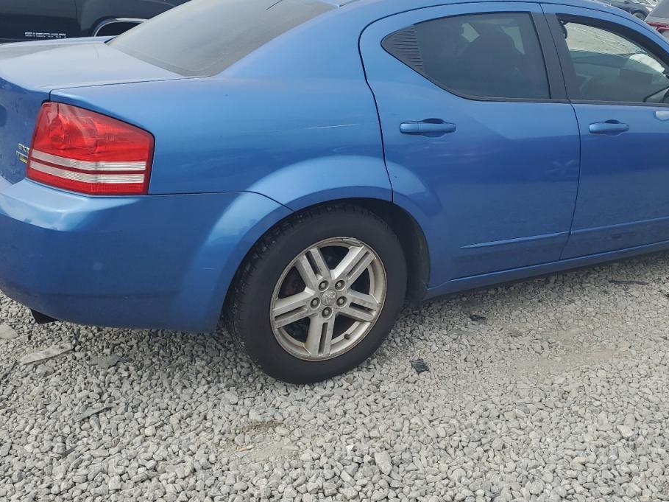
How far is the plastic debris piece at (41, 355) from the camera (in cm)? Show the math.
Opposite edges: (17, 362), (72, 347)
Actual span ≈ 22.9 cm
Span in the image = √((72 − 17)² + (362 − 347)²) = 57 px
Focal length ≈ 760 px
Depth = focal length × actual span ÷ span in the image = 760 × 22.9 ÷ 57 = 305.3 cm
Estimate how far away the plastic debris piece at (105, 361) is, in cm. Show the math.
Opposite edges: (89, 363), (121, 359)
Actual span ≈ 12.9 cm
Span in the image = √((121 − 89)² + (363 − 359)²) = 32 px
Depth = focal length × actual span ÷ span in the image = 760 × 12.9 ÷ 32 = 306.4 cm
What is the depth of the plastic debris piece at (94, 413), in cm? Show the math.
Opposite edges: (74, 419), (110, 404)
Actual span ≈ 13.9 cm
Span in the image = √((110 − 74)² + (419 − 404)²) = 39 px
Depth = focal length × actual span ÷ span in the image = 760 × 13.9 ÷ 39 = 270.9 cm
